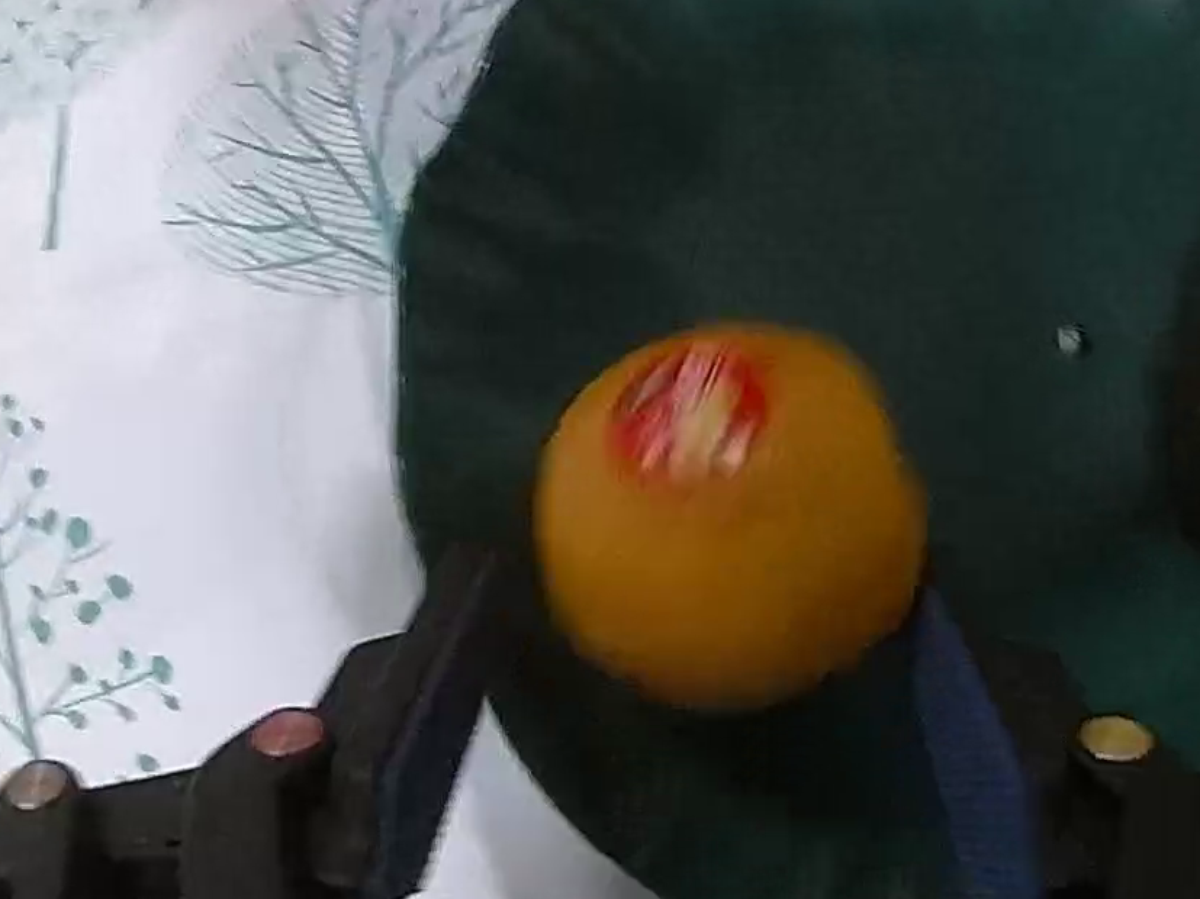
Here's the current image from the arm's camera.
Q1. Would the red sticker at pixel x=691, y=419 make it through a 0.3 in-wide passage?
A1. No.

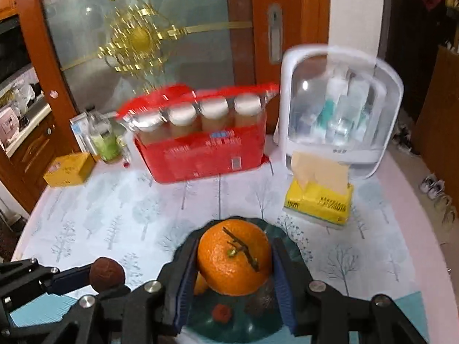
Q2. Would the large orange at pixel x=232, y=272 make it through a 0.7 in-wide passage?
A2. No.

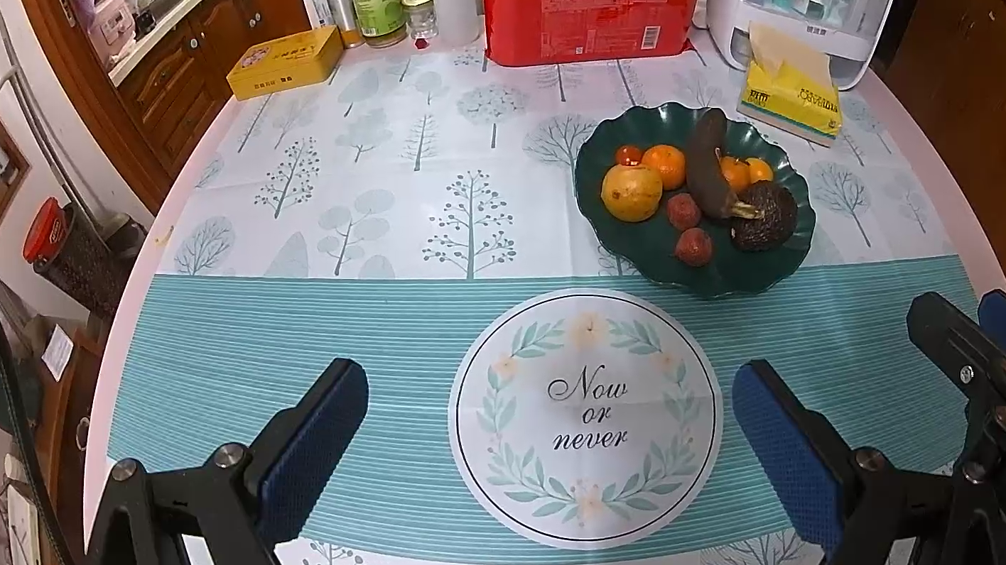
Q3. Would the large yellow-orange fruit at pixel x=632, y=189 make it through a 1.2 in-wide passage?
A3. No.

